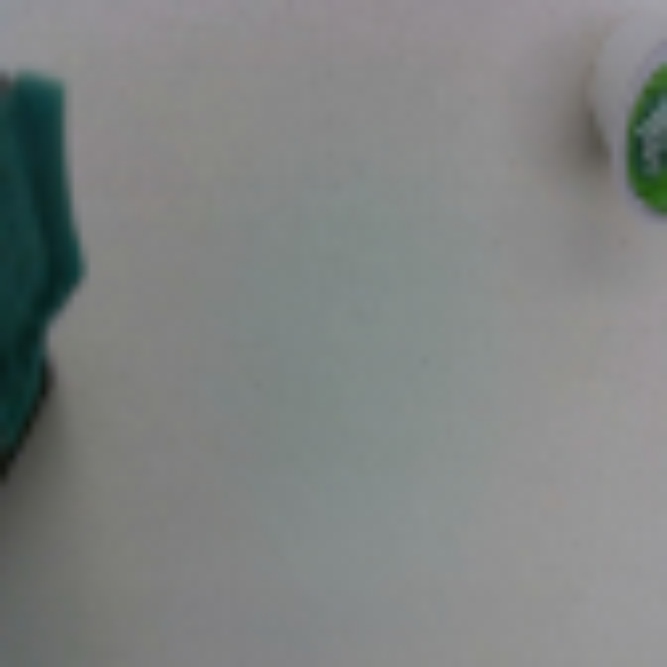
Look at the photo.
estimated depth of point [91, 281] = 29.6 cm.
